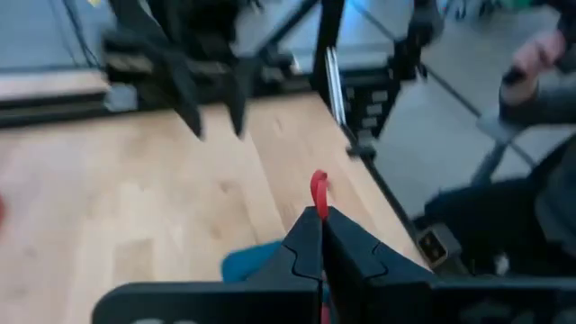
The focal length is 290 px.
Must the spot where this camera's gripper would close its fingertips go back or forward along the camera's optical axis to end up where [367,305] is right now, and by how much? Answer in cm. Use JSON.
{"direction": "back", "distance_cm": 5.2}

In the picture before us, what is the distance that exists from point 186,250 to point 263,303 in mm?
409

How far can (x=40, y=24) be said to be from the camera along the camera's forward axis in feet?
7.687

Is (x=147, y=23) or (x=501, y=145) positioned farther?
(x=501, y=145)

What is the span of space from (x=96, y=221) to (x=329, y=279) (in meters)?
0.442

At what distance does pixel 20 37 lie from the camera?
7.211ft

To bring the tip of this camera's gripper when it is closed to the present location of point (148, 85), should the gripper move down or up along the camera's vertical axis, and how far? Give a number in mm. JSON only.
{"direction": "up", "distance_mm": 96}

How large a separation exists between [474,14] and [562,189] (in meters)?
3.926

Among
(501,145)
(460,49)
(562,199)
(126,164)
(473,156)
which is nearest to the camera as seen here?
(126,164)

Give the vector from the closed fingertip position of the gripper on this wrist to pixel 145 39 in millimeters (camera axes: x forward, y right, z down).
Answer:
(142, -136, -129)

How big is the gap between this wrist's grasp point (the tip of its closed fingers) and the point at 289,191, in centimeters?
38.4

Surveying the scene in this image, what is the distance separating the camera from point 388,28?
9.618 feet

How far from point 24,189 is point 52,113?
166 mm

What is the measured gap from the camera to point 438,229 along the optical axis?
40.8cm

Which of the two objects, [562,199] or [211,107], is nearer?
[211,107]

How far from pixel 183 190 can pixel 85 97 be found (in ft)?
1.010

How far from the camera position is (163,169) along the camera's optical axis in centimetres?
49.3

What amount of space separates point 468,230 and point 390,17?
298.3 cm

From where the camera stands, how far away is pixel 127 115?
0.572 m

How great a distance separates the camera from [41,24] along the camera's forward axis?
92.37 inches

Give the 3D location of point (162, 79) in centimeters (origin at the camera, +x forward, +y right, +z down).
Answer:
(27.1, -12.0, -8.0)

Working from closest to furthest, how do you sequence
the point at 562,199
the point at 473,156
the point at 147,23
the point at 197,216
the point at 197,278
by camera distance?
1. the point at 147,23
2. the point at 197,278
3. the point at 197,216
4. the point at 562,199
5. the point at 473,156

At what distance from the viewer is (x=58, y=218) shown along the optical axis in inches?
16.29

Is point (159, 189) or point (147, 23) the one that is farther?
point (159, 189)

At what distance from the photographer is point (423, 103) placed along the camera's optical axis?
2.228 meters

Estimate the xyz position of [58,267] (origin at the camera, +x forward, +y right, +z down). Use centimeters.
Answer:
(36.9, -29.8, 13.1)

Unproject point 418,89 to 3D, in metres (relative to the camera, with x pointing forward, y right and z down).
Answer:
(2.355, 1.035, -0.614)
